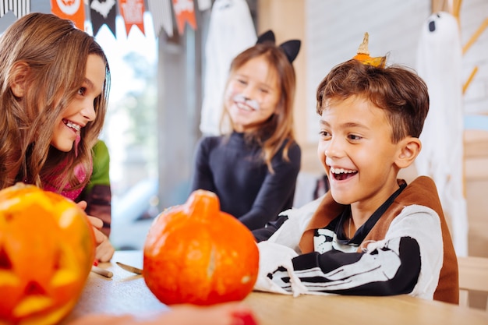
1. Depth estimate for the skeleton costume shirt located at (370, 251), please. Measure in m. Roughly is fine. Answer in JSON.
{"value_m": 1.1}
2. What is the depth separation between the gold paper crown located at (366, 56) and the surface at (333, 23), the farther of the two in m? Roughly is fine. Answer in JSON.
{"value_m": 1.7}
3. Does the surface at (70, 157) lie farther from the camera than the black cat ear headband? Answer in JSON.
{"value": false}
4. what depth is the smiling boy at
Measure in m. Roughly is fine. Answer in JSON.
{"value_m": 1.3}
